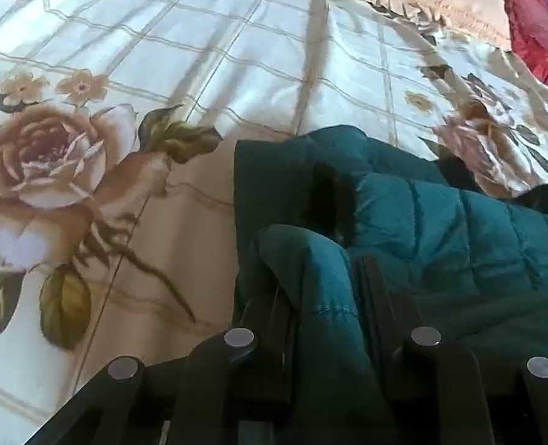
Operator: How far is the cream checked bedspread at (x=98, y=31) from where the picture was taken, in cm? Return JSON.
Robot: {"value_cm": 38.2}
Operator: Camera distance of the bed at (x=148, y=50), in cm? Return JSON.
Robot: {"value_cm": 38.2}
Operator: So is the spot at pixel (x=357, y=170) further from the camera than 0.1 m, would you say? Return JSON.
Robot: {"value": true}
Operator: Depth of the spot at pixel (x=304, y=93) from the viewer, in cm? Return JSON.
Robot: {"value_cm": 39.4}
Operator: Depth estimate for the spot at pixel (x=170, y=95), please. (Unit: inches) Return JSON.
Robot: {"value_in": 13.8}
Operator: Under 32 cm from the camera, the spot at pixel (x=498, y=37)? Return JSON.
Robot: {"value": false}
